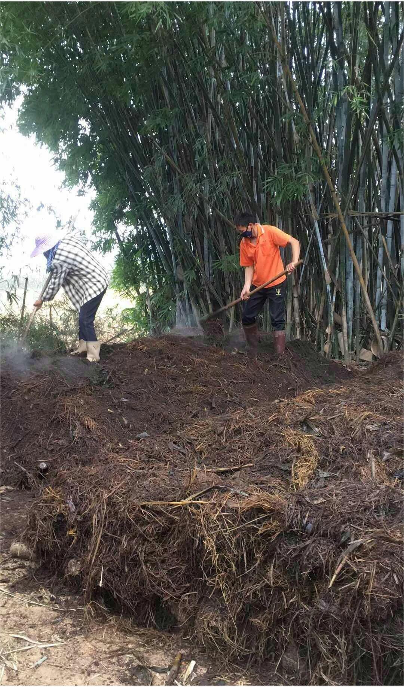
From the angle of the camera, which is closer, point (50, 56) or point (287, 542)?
point (287, 542)

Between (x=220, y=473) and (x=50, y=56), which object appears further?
(x=50, y=56)

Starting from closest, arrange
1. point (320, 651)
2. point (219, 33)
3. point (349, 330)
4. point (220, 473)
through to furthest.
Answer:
point (320, 651)
point (220, 473)
point (219, 33)
point (349, 330)

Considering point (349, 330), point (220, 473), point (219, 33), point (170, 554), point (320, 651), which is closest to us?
point (320, 651)

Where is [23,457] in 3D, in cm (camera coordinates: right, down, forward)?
(-106, 67, 365)

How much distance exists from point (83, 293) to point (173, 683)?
3286mm

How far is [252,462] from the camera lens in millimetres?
2826

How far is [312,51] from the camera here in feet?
15.8

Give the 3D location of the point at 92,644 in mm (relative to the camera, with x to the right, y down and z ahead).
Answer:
(-388, 1073, 2195)

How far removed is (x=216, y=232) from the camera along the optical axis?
572 cm

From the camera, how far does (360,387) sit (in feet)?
12.9

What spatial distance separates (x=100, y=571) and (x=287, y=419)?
4.12 ft

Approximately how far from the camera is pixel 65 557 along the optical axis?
260cm

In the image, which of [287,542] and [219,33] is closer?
[287,542]

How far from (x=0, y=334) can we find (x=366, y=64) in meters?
3.47

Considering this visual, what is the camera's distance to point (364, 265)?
5.11m

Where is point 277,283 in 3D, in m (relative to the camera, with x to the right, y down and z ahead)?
(0.61, -0.49, 5.00)

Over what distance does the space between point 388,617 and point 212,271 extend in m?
4.29

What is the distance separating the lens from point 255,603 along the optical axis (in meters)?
2.12

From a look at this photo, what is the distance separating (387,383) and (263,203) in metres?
2.23

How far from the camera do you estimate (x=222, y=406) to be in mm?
4109

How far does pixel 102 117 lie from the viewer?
5.59 m

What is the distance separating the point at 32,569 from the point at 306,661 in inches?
49.4
